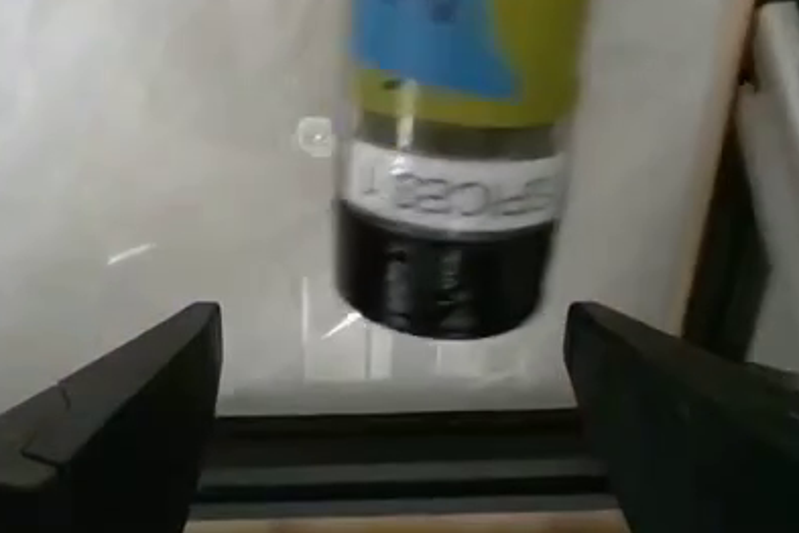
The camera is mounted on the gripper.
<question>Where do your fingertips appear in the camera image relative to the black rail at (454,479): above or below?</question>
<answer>Above.</answer>
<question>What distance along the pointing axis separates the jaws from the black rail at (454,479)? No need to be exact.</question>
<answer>49 millimetres.</answer>
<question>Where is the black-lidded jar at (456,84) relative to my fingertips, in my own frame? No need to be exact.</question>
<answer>8 millimetres to the right, then 39 millimetres up, then 7 millimetres forward.</answer>
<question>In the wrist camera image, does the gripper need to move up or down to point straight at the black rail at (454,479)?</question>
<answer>Down.</answer>
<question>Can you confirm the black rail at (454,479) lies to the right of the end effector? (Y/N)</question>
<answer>Y.</answer>
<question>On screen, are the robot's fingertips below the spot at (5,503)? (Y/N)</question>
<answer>N.</answer>
